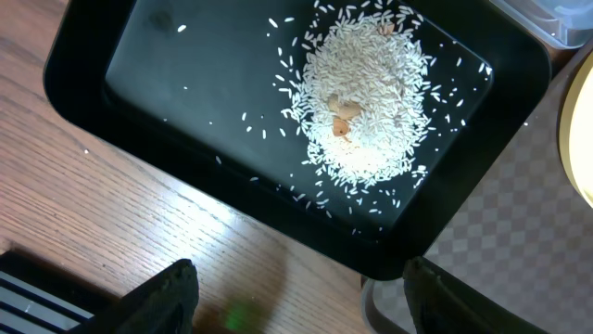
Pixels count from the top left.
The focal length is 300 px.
Find which of point (473, 287) and point (497, 67) lies farther from the camera.
Point (473, 287)
I'm checking: point (347, 163) further than 60 centimetres from the camera?
No
What is the depth value of point (564, 201), in centimeters? A rough figure will do. Write numbers in words.
Twenty-five centimetres
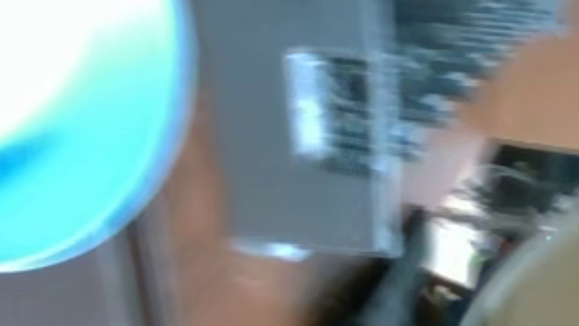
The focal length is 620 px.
I'm checking: point (418, 2) further than 100 centimetres from the camera?
No
What is the depth value of point (328, 201), in centimeters? A rough figure will do. Write numbers in words.
Thirty-three centimetres
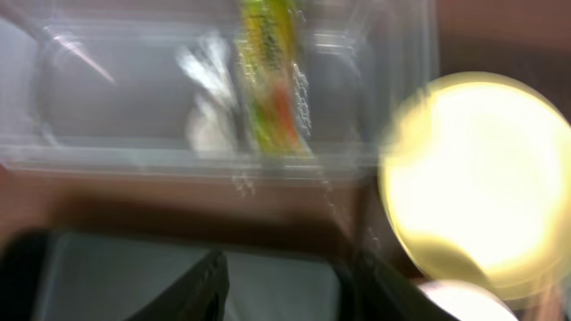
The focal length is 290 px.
I'm checking: point (310, 59) further than 10 centimetres from the camera?
Yes
What is the depth value of point (551, 67), in centimeters? A rough figure will do. Write numbers in words.
Twenty-eight centimetres
